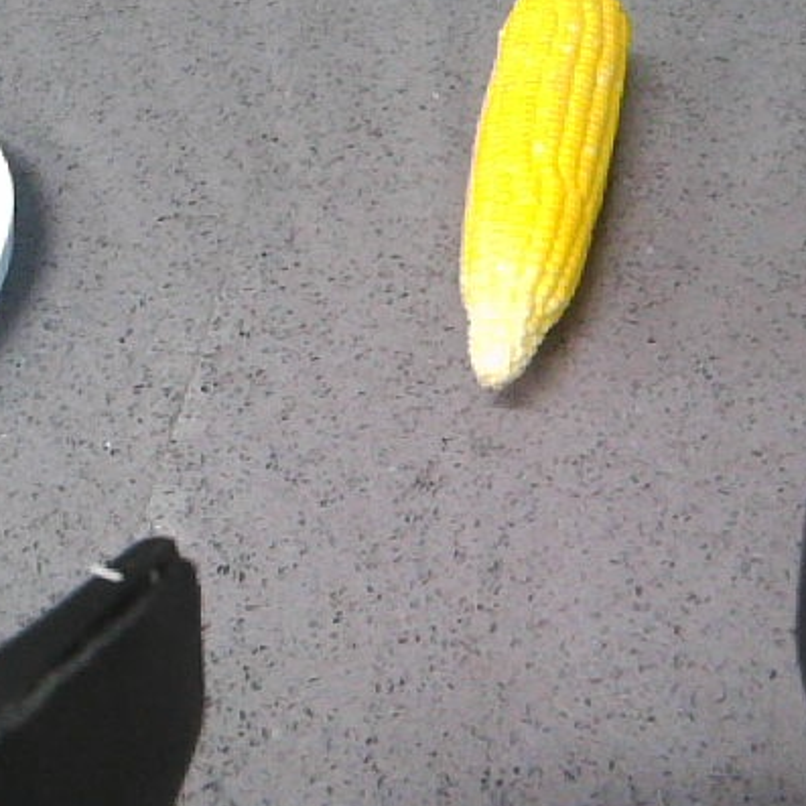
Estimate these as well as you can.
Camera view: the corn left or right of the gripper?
right
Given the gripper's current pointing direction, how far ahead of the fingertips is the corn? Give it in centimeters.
23.7
